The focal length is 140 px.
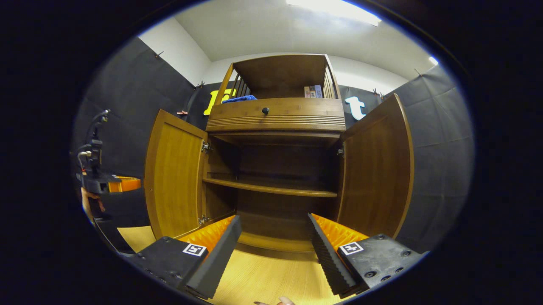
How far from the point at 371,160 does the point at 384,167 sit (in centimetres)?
5.1

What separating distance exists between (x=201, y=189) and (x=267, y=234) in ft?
1.33

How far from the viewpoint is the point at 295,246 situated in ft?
1.54

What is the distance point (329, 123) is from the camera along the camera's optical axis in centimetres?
43.0

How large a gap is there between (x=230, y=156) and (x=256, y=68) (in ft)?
2.25

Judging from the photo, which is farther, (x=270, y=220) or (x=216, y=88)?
(x=216, y=88)

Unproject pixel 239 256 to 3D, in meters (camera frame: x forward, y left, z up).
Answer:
(0.416, 0.143, -0.491)

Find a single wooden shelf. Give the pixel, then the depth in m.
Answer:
[272, 188], 0.486 m

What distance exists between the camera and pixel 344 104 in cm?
102.4

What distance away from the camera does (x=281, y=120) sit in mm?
473

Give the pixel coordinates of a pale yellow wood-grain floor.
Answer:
(263, 275)

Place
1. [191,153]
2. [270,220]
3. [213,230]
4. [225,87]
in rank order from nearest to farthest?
[213,230] < [191,153] < [225,87] < [270,220]

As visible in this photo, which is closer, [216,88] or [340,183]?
[340,183]

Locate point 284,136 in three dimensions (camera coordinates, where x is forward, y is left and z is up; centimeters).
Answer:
(49.7, -4.6, 8.2)

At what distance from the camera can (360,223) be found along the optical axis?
23.2 centimetres

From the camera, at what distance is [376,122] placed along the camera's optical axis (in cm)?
21.6

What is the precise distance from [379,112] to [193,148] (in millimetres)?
587

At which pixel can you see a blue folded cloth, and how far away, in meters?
(240, 98), 0.585 meters

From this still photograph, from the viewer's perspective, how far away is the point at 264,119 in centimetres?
48.9

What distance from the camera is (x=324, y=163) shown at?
0.77 metres
